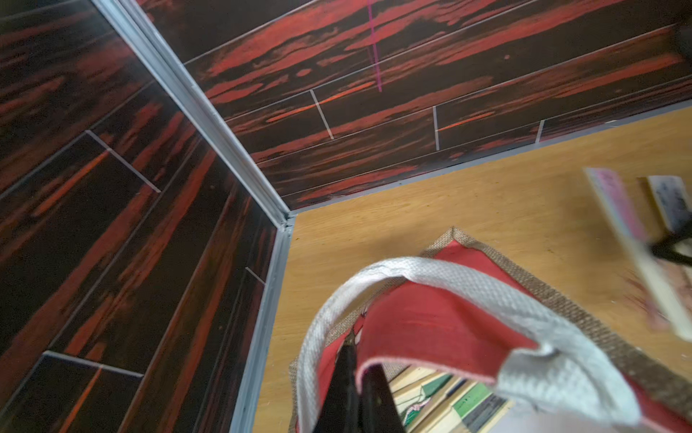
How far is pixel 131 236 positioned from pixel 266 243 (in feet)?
1.050

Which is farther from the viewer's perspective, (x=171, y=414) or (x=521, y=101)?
(x=521, y=101)

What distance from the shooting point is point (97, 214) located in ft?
1.031

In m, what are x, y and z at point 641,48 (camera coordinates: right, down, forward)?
(0.507, -0.284, 0.428)

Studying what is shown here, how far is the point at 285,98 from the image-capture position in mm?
479

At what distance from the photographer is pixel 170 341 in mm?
372

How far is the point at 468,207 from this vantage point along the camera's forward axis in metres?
0.496

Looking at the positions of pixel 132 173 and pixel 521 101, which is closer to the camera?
pixel 132 173

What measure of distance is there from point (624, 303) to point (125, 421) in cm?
66.2

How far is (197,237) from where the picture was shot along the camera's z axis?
0.452 metres

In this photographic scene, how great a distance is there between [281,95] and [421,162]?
342 mm

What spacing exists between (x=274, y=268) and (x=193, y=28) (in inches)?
18.07

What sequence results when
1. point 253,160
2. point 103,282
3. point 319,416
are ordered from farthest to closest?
point 253,160 > point 103,282 > point 319,416

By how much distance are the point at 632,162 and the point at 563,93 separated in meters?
0.168

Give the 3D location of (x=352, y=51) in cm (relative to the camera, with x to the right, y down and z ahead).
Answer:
(-0.3, -27.3, 42.2)

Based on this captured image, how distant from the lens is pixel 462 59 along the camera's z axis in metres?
0.435

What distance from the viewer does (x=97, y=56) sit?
34.7 centimetres

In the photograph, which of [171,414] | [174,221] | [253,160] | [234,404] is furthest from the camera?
[253,160]

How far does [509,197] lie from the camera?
47.7 centimetres

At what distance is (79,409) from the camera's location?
0.873 feet

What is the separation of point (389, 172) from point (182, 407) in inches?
22.42

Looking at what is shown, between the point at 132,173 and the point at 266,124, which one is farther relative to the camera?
the point at 266,124

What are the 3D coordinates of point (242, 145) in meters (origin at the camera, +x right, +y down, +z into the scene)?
(-0.257, -0.159, 0.554)
